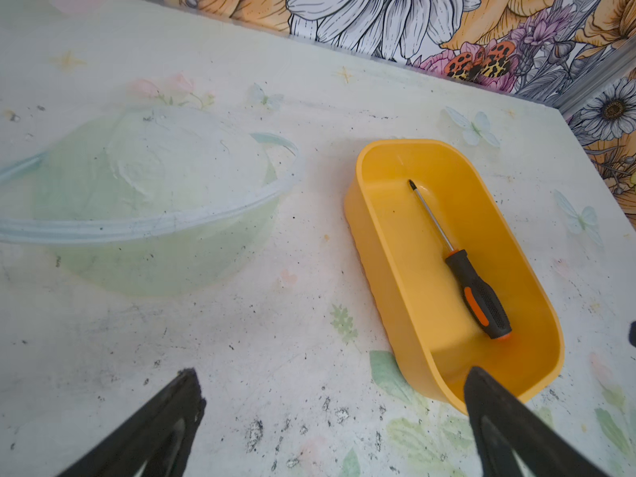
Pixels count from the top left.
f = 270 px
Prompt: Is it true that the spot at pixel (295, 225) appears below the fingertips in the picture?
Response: no

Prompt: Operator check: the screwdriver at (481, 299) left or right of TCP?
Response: right

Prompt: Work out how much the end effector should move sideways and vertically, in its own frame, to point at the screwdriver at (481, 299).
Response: 169 millimetres to the right, 114 millimetres down

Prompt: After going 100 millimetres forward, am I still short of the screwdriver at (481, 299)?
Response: yes

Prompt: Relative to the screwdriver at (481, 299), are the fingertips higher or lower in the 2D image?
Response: lower

